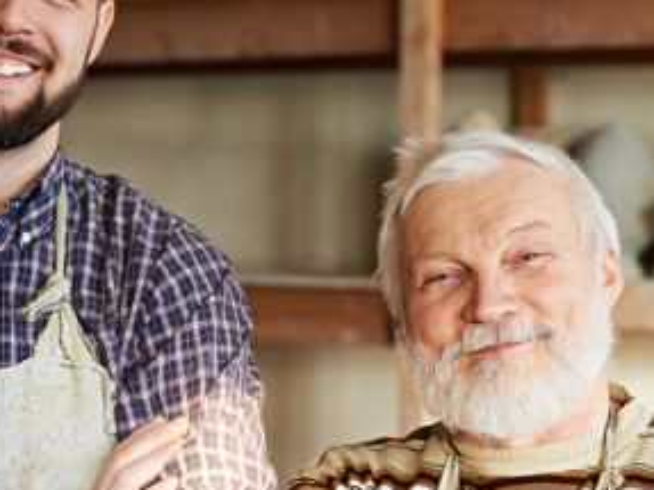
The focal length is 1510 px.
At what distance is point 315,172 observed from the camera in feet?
11.4

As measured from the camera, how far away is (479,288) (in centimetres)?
149

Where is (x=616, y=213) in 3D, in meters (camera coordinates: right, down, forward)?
(0.52, -0.06, 2.77)

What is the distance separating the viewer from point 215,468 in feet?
4.70

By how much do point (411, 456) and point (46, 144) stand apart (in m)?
0.49

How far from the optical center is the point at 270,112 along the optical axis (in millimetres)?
3521

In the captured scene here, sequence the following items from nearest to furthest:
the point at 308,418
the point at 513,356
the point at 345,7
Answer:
the point at 513,356, the point at 345,7, the point at 308,418

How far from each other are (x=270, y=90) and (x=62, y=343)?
2.09m

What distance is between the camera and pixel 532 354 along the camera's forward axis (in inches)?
58.0

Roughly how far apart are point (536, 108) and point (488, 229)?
174 centimetres

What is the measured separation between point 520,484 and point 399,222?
11.7 inches

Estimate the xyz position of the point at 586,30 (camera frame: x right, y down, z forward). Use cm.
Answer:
(44, -36, 265)

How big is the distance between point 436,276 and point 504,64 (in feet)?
5.89

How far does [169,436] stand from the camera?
56.7 inches

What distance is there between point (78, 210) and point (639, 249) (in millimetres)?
1474

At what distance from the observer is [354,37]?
281 centimetres

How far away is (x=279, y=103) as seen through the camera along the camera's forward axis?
11.5 ft

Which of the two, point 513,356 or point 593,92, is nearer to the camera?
point 513,356

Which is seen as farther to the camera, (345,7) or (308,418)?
(308,418)

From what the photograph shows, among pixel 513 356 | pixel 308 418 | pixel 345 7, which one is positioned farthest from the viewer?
pixel 308 418

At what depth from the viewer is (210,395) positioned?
1464 mm

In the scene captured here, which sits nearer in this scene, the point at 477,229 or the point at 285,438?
the point at 477,229

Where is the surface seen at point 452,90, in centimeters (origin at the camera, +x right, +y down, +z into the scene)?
(27, -34, 334)
